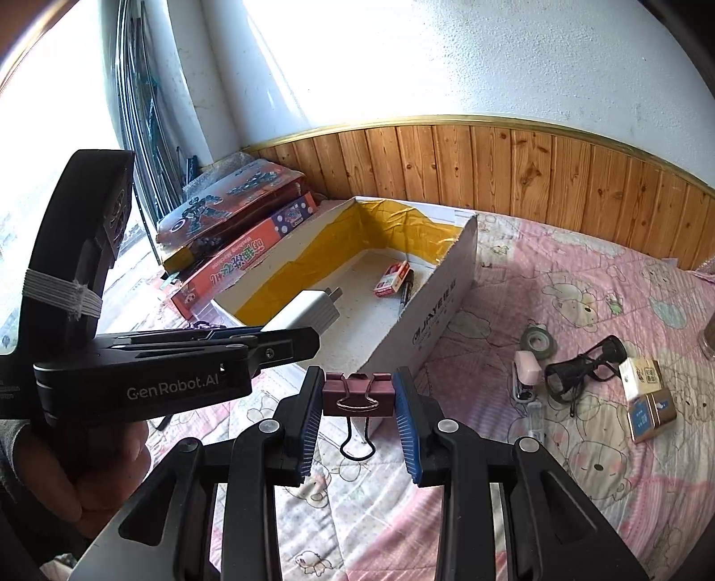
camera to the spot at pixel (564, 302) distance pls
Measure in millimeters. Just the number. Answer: 340
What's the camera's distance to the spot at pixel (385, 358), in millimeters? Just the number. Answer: 232
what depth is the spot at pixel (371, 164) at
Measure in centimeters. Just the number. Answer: 68
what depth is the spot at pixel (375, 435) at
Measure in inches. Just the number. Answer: 11
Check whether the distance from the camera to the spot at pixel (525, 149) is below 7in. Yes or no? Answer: No.
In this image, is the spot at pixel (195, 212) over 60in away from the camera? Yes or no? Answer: No.
